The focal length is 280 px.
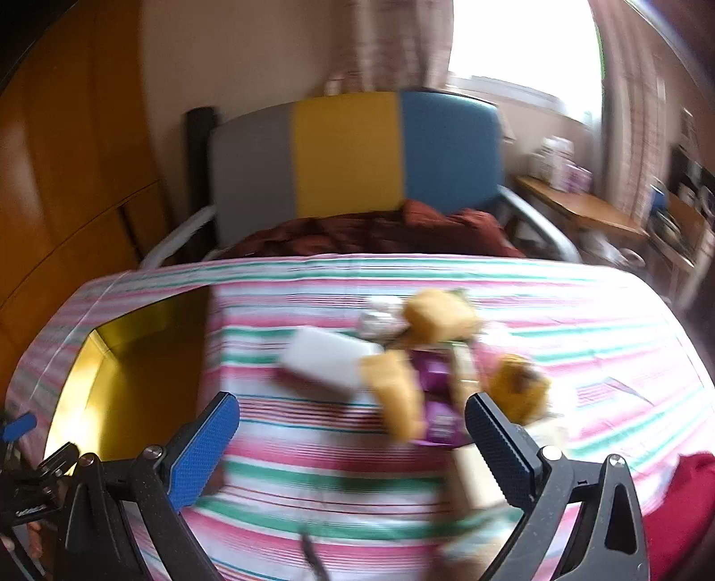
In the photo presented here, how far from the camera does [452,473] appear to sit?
0.183 meters

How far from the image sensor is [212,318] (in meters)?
0.310

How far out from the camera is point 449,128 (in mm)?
761

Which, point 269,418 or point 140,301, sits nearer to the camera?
point 269,418

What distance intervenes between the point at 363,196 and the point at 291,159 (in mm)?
302

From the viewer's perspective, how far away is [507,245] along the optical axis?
0.482 metres

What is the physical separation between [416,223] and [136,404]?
689mm

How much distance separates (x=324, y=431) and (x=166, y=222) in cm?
153.6

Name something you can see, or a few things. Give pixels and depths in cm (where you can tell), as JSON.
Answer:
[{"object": "wooden side table", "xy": [581, 210]}, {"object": "red cloth", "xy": [688, 501]}, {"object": "gold box", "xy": [121, 371], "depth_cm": 30.4}, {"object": "purple packet", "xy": [438, 411], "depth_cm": 22.2}, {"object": "white block", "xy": [326, 362], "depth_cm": 27.3}]

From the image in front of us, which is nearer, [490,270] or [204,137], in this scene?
[490,270]

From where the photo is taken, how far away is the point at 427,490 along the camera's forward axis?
7.42 inches

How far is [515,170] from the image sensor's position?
1.032 meters

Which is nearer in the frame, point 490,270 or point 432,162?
point 490,270

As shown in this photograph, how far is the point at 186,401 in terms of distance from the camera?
0.884 feet

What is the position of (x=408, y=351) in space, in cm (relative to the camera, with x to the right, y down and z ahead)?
(6.0, 4.3, 28.4)

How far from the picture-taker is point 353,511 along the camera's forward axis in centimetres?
17.9

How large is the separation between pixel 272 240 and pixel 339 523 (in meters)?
0.665

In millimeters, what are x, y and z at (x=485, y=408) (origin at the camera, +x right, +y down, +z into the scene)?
(52, 37, 92)
